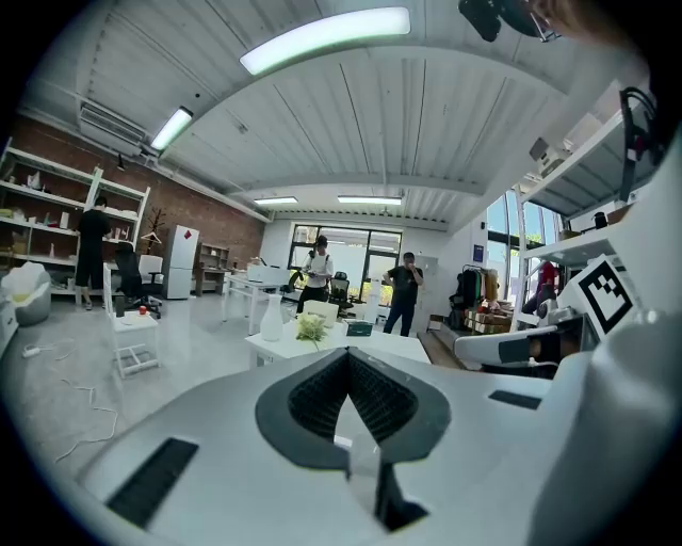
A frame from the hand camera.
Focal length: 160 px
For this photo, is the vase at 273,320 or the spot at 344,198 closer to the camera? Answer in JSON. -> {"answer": "vase at 273,320"}
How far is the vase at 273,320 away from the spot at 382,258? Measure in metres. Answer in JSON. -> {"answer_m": 4.1}
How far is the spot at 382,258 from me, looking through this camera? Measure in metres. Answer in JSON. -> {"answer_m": 4.4}
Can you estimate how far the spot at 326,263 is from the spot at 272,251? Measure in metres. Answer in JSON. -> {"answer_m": 3.3}
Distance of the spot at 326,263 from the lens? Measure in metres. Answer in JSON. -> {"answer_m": 2.5}
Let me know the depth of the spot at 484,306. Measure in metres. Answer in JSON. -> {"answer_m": 3.0}
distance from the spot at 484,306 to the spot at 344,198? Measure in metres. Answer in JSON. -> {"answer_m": 3.9}
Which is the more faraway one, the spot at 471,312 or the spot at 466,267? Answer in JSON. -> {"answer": "spot at 466,267"}
